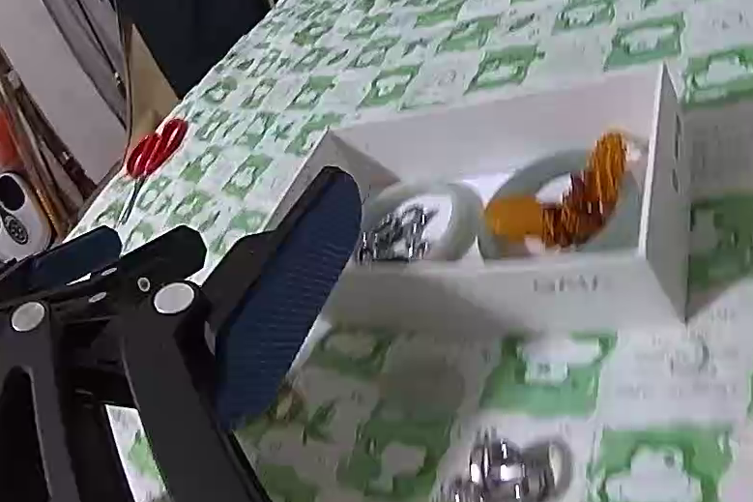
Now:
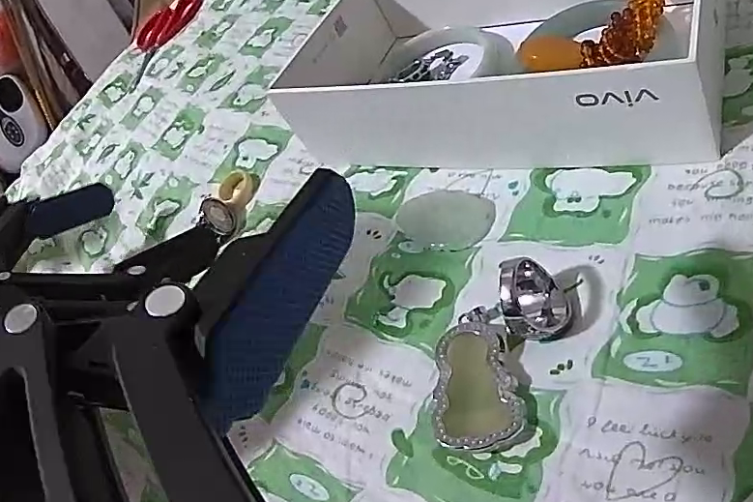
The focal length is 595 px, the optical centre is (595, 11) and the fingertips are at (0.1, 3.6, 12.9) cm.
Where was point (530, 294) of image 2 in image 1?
[506, 465]
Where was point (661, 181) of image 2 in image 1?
[628, 351]
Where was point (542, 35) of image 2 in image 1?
[507, 195]
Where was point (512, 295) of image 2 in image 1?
[490, 463]
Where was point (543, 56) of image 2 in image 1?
[508, 222]
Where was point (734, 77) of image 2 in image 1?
[700, 234]
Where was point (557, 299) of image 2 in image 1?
[531, 470]
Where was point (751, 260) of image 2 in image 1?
[714, 435]
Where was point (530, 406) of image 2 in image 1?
out of view
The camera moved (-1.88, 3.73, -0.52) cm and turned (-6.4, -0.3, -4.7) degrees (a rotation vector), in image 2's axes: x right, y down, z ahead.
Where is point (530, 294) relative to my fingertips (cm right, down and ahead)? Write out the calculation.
Match in image 1: (506, 465)
Lens distortion: too large to triangulate
Estimated depth ≈ 15.8 cm
Right of the camera ≈ -1.9 cm
Down from the camera ≈ 8.2 cm
From the fingertips = (right, down, depth) − fingertips = (-1.9, 8.2, 15.8) − (0.1, 3.6, 12.9) = (-2.0, 4.6, 2.9) cm
Would the fingertips close on that exact spot? no
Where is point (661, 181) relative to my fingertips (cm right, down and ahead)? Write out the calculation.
Match in image 1: (628, 351)
Lens distortion: too large to triangulate
Estimated depth ≈ 19.4 cm
Right of the camera ≈ 2.2 cm
Down from the camera ≈ 5.7 cm
From the fingertips = (right, down, depth) − fingertips = (2.2, 5.7, 19.4) − (0.1, 3.6, 12.9) = (2.1, 2.1, 6.5) cm
Would the fingertips close on that exact spot? no
